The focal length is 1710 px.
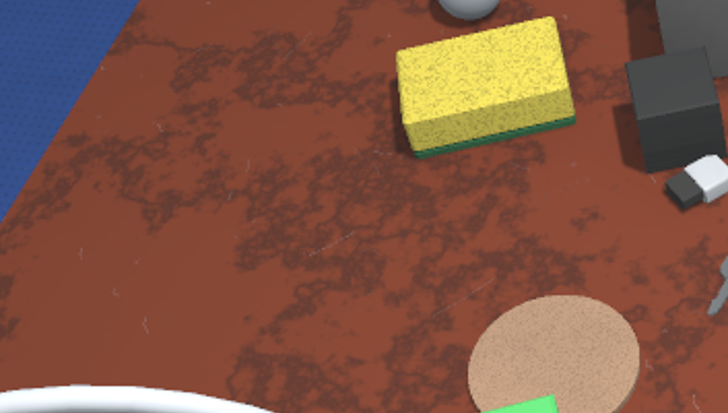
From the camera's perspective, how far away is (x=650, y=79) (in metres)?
0.93

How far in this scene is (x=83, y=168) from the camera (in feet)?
3.52

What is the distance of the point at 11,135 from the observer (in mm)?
2166

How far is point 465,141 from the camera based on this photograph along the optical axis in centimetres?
99.5

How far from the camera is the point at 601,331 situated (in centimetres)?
88.1

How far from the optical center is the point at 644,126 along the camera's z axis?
3.020ft

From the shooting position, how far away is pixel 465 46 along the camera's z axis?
1.01 metres

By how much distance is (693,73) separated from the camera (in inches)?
36.49
